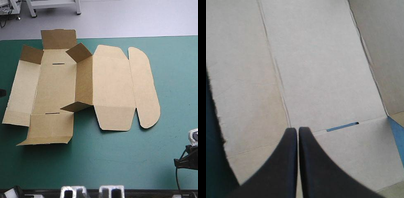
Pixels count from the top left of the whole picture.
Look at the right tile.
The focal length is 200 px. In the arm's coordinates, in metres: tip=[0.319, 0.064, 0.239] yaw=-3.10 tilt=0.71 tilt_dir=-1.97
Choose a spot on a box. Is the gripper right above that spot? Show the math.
Box: pixel (322, 74)
Spot straight below the gripper: (255, 145)
Offset right in the image ≈ 0.105 m
Offset up in the image ≈ 0.109 m
Image right, in the arm's axes = (cos(yaw), sin(yaw)) = (cos(-3.10), sin(-3.10)) = (-0.999, -0.042)
Image up, in the arm's axes = (-sin(yaw), cos(yaw)) = (0.042, -0.999)
Move = offset right × image right + offset up × image up = 0.105 × (-0.999, -0.042) + 0.109 × (0.042, -0.999) = (-0.100, -0.113) m
New position = tip + move = (0.319, 0.064) + (-0.100, -0.113) = (0.219, -0.049) m
Length of the move = √((-0.100)² + (-0.113)²) = 0.151 m
Lined up (within 0.02 m)? 0.151 ≥ 0.02, so no
